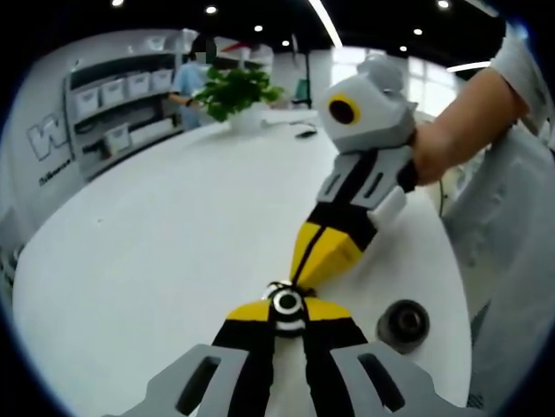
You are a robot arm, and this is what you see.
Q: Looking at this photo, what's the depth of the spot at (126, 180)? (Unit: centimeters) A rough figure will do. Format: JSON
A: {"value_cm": 45}
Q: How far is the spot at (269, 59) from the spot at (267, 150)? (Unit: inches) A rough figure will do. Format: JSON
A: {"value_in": 169}
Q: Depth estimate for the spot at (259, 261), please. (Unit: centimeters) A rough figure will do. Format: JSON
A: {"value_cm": 18}
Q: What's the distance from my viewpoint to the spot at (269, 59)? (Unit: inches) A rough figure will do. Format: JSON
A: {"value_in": 130}
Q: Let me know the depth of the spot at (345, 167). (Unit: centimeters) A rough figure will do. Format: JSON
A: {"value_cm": 16}
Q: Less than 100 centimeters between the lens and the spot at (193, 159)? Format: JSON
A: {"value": true}
